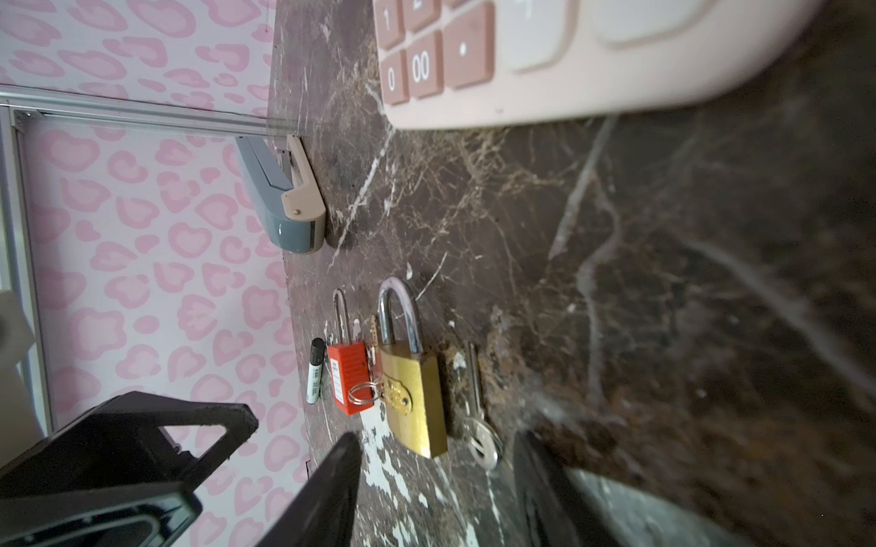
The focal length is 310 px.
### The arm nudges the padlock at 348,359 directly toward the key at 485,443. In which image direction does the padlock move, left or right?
Right

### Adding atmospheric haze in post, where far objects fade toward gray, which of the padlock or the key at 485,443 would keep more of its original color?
The key

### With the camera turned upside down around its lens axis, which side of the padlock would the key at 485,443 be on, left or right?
Left

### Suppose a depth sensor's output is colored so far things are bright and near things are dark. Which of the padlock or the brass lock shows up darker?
The brass lock

